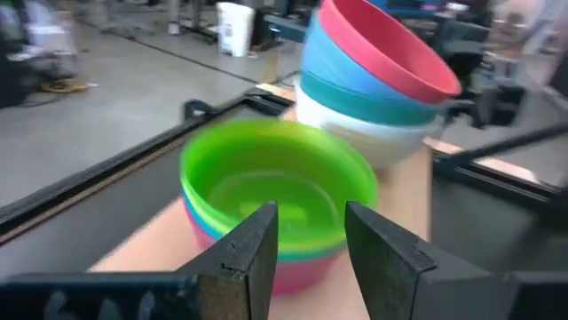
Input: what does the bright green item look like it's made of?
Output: it seems to be made of plastic.
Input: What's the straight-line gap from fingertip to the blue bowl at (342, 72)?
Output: Distance from the fingertips to the blue bowl at (342, 72): 144 mm.
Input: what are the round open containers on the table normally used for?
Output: they're normally used for holding or mixing food.
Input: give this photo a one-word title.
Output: bowls
